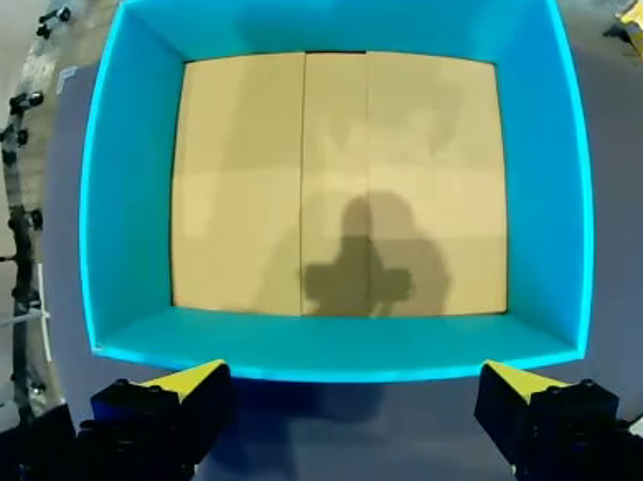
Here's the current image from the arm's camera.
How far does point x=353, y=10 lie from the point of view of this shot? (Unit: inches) 10.3 inches
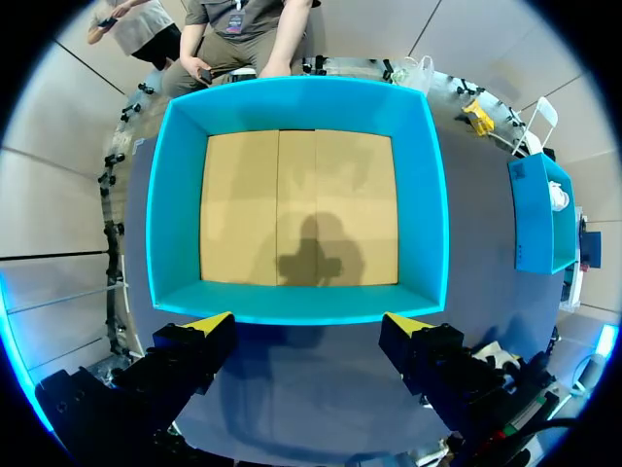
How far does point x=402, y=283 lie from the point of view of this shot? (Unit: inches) 12.7 inches
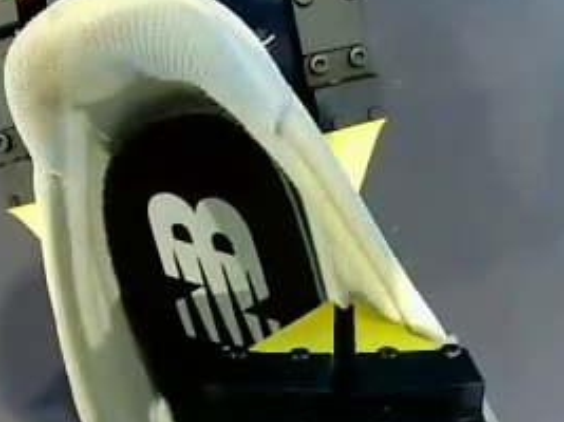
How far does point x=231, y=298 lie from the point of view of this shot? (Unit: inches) 5.3 inches
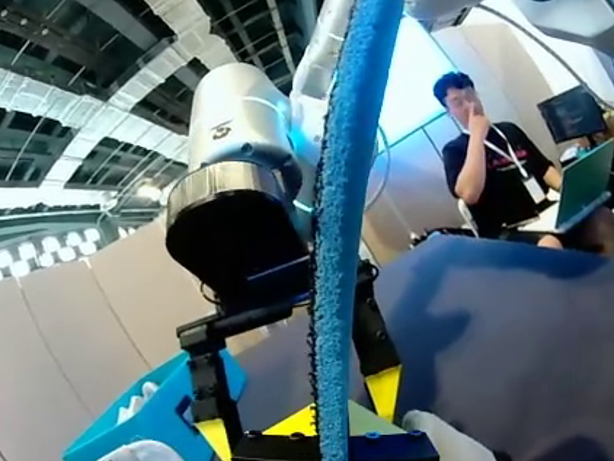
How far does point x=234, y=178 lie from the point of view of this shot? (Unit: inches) 5.6 inches
